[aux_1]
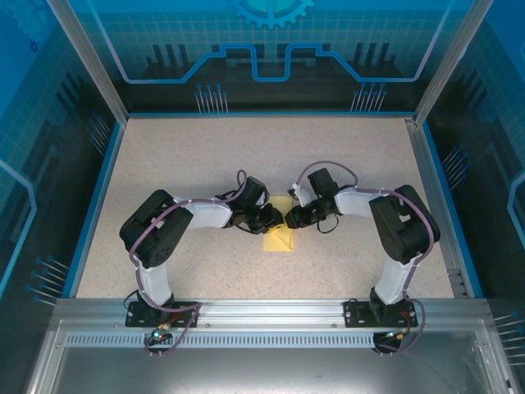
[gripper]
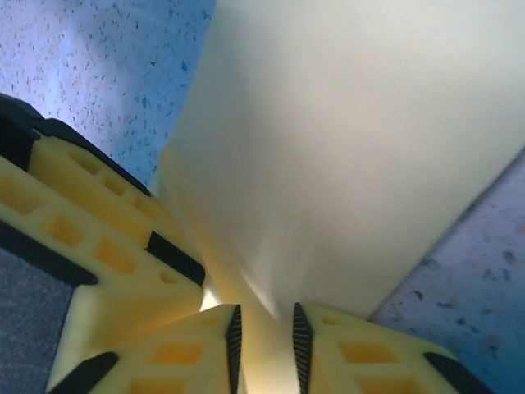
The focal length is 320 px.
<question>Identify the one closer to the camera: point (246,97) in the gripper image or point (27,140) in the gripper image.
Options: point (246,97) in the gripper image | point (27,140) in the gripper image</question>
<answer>point (27,140) in the gripper image</answer>
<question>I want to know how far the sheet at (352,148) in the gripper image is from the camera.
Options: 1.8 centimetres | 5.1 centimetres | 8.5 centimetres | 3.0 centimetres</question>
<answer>8.5 centimetres</answer>
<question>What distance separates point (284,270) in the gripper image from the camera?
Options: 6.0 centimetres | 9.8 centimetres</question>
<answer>9.8 centimetres</answer>
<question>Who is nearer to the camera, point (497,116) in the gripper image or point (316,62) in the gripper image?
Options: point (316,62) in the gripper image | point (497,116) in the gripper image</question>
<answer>point (497,116) in the gripper image</answer>
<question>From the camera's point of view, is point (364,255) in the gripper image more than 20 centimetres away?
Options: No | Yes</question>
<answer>No</answer>
